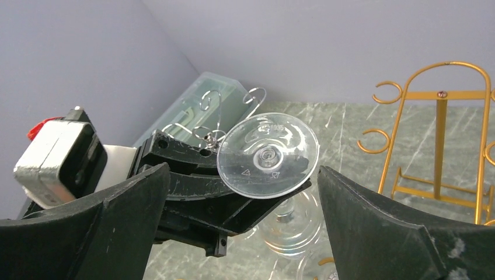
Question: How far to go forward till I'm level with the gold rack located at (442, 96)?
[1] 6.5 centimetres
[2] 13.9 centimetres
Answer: 2

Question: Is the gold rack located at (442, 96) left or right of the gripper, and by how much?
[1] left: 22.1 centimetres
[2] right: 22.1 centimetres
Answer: 2

